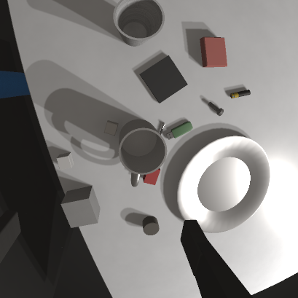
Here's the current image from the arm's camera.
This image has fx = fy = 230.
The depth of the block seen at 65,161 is 40.8 centimetres.
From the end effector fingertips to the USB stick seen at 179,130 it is 31.1 centimetres.
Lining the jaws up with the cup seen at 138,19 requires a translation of 4.6 centimetres right and 21.5 centimetres up.
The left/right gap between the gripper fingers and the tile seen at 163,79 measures 9.1 centimetres right.
